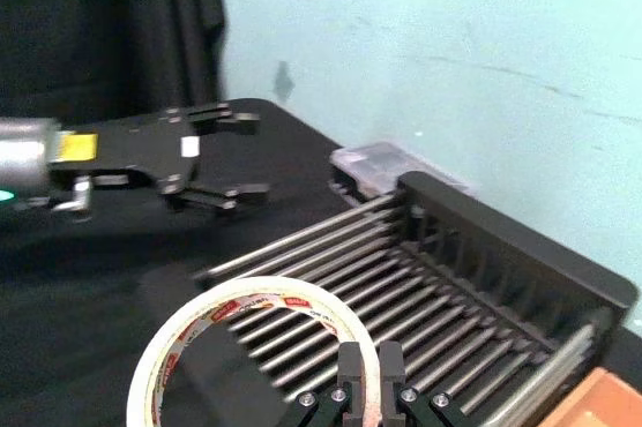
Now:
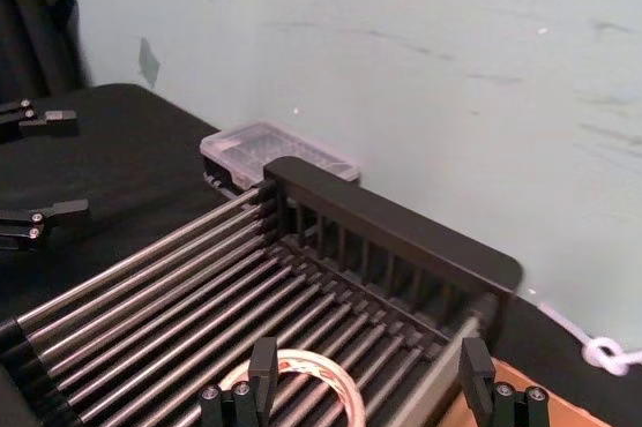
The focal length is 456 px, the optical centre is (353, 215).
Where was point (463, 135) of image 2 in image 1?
[584, 167]
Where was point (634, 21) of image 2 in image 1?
out of view
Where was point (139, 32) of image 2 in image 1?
[279, 56]
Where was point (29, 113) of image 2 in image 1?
[225, 113]
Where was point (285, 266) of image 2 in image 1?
[404, 267]
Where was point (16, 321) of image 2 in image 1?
[208, 272]
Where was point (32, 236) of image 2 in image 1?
[228, 206]
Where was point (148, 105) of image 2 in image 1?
[279, 119]
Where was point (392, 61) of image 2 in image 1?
[521, 96]
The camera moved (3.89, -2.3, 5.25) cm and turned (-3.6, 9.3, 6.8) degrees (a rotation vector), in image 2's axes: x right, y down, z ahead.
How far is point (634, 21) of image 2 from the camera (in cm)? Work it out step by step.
Match in image 1: out of view, so can't triangulate
Depth by eye ≈ 24.8 cm
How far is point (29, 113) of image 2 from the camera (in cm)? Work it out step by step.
Match in image 1: (225, 113)
Lens distortion: small
Without the rotation = (225, 113) rotated by (3.6, -9.3, -6.8) degrees = (124, 97)
Disparity in x = 124 - 29 = 95 px
Pixels from centre = 124 - 353 = -229 px
Depth = (focal length * move right - pixels from centre * move ahead) / disparity = (456 * 3.89 - (-229) * 5.25) / 95 = (1773.84 - (-1202.25)) / 95 = 2976.09 / 95 = 31.3 cm
